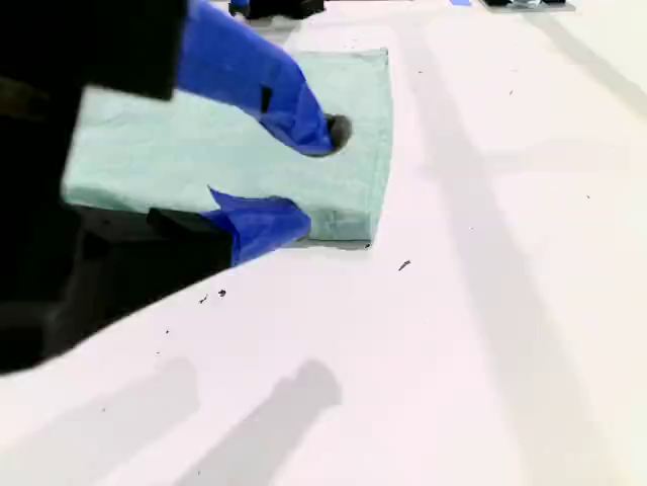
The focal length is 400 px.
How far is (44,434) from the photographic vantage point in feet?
0.35
